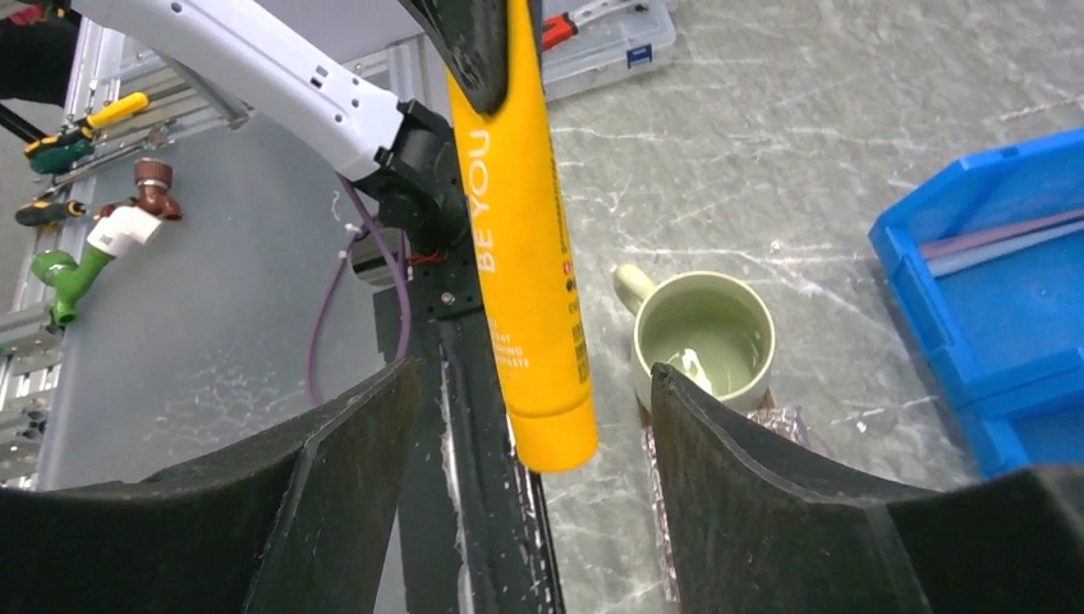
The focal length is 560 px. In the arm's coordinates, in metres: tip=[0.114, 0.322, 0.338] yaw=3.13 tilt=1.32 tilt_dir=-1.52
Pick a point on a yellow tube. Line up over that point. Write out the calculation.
Yellow tube: at (503, 141)
Where the gripper would land: (549, 397)
Gap right in the image ~ -0.003 m
Gap up in the image ~ 0.057 m
Image right, in the arm's axes = (cos(yaw), sin(yaw)) = (cos(3.13), sin(3.13)) = (-1.000, 0.012)
Image up, in the arm's axes = (-sin(yaw), cos(yaw)) = (-0.012, -1.000)
Move = gap right * image right + gap up * image up = -0.003 * (-1.000, 0.012) + 0.057 * (-0.012, -1.000) = (0.002, -0.057) m
Target = tip + move = (0.114, 0.322) + (0.002, -0.057) = (0.116, 0.265) m
Distance to move = sqrt(0.002**2 + (-0.057)**2) = 0.057 m
Lined up before the move (within 0.02 m)? 0.057 >= 0.02, so no
